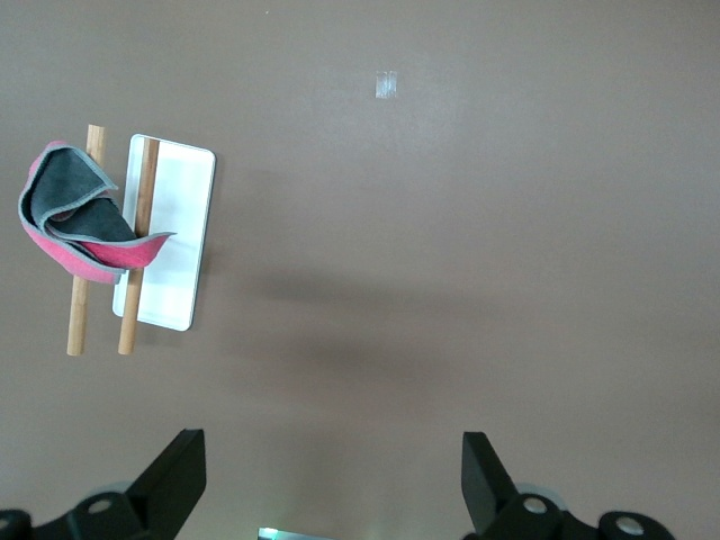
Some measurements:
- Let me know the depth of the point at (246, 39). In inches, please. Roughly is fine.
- About 20 inches
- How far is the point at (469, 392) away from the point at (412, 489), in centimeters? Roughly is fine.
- About 17 centimeters
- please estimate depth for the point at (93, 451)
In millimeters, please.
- About 635 millimeters
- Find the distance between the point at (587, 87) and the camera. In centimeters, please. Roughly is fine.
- About 51 centimeters
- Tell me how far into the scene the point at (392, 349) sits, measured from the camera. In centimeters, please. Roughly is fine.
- About 58 centimeters
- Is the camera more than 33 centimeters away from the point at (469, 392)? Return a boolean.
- True
